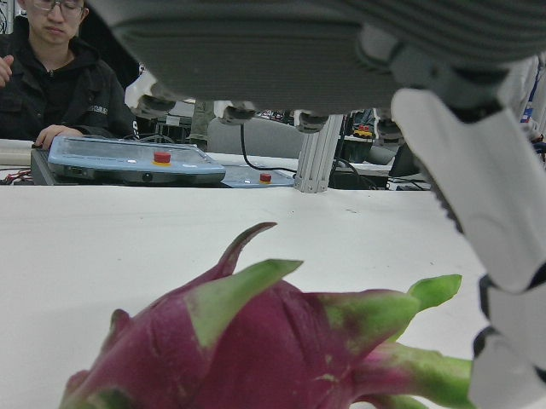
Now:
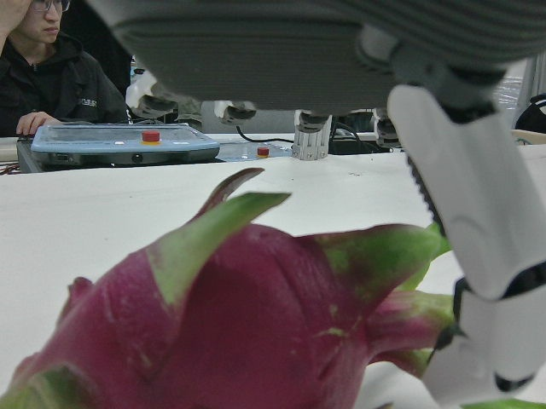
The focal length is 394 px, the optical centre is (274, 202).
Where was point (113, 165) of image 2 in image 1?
[124, 183]
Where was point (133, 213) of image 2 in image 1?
[144, 235]
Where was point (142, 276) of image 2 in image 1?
[182, 321]
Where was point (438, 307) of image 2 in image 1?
[414, 359]
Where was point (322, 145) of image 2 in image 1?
[322, 179]
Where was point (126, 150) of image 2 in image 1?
[138, 169]
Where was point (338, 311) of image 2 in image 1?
[332, 360]
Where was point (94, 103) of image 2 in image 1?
[105, 111]
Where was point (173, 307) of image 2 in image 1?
[206, 349]
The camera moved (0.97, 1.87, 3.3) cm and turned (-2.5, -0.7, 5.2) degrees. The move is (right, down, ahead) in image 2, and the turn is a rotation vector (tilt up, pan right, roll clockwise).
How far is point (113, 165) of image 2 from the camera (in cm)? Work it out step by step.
Same point in image 1: (124, 183)
Lens distortion: small
Corrected for the turn = (124, 183) rotated by (2.5, 0.7, -5.2) degrees = (127, 179)
Shift in x = 127 − 113 = 14 px
Pixels from centre = 127 − 274 = -147 px
Depth = (focal length × move right − pixels from centre × move ahead) ÷ shift = (394 × 0.97 − (-147) × 3.3) ÷ 14 = (382.18 − (-485.1)) ÷ 14 = 867.28 ÷ 14 = 61.9 cm
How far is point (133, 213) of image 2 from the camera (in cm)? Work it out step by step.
Same point in image 1: (144, 235)
Lens distortion: small
Corrected for the turn = (144, 235) rotated by (2.5, 0.7, -5.2) degrees = (152, 229)
Shift in x = 152 − 133 = 19 px
Pixels from centre = 152 − 274 = -122 px
Depth = (focal length × move right − pixels from centre × move ahead) ÷ shift = (394 × 0.97 − (-122) × 3.3) ÷ 19 = (382.18 − (-402.6)) ÷ 19 = 784.78 ÷ 19 = 41.3 cm
